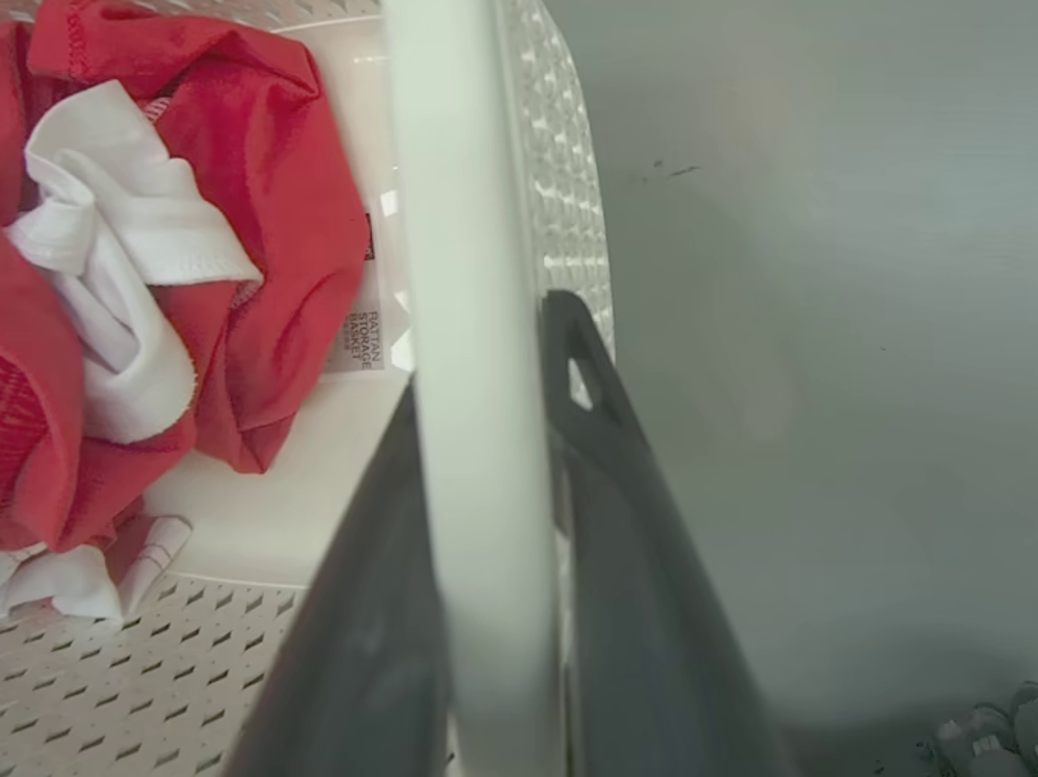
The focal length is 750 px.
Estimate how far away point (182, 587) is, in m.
0.249
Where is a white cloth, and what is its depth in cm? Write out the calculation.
Pixel: (121, 233)
Endpoints: (73, 97), (191, 399)
Apparent size = √((191 - 73)² + (399 - 97)²) = 324 px
Physical size ≈ 8.8 cm
Depth = focal length · physical size / apparent size = 750 · 8.8 / 324 = 20.4 cm
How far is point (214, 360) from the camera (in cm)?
22.2
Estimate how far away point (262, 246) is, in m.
0.232
